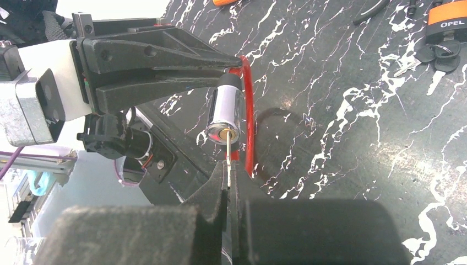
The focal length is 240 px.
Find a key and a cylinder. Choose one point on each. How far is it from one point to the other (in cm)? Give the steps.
Key: pixel (423, 56), depth ≈ 29.6 cm
Cylinder: pixel (227, 99), depth ≈ 16.7 cm
Offset in the image plane ≈ 25.3 cm
Depth offset = 29.6 − 16.7 = 12.9 cm
Distance = √(offset in the image plane² + depth offset²) = √(25.3² + 12.9²) = 28.4 cm
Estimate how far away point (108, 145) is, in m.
0.431
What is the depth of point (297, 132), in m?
0.365
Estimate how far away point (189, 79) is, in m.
0.211
